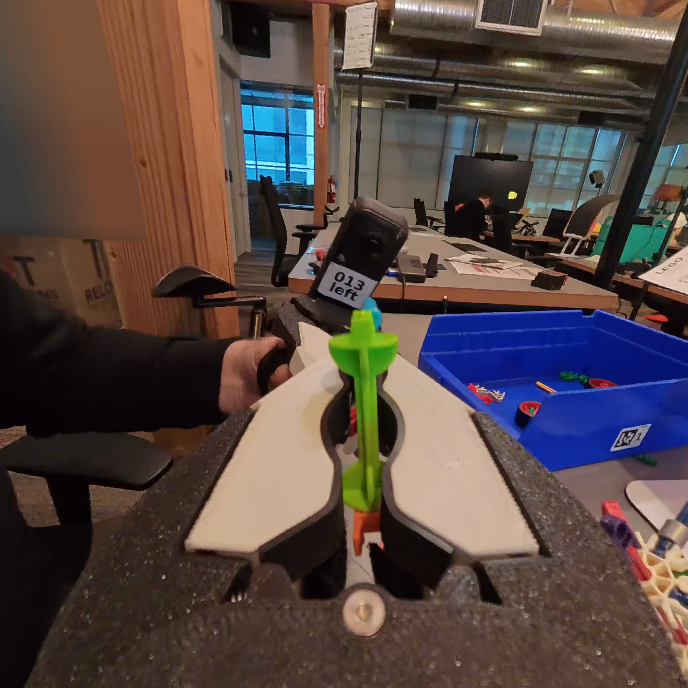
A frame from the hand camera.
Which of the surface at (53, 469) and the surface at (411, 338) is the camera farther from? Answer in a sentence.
The surface at (411, 338) is the more distant one.
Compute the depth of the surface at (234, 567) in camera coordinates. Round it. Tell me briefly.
Estimated at 0.06m.
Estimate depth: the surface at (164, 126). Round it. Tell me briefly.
Approximately 0.62m.
